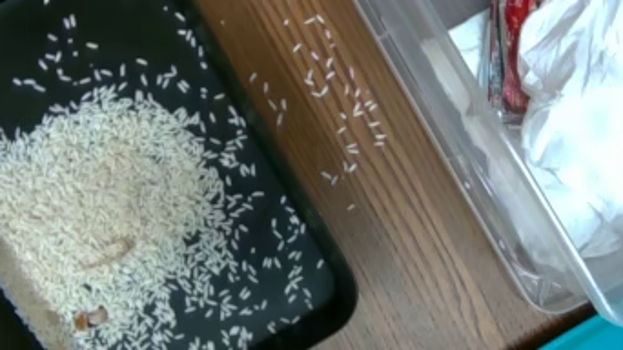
**Question:** Estimate depth: the spot at pixel (237, 177). (Unit: inches)
**Answer:** 14.1 inches

**Question:** Distance from the spot at pixel (82, 212) to the spot at pixel (525, 117) in inches?
**Answer:** 10.2 inches

**Question:** Checking: how far is the spot at pixel (603, 39) from my camera right now in inches?
**Answer:** 12.6 inches

**Question:** Depth estimate for the spot at pixel (525, 117), please. (Unit: inches)
**Answer:** 12.7 inches

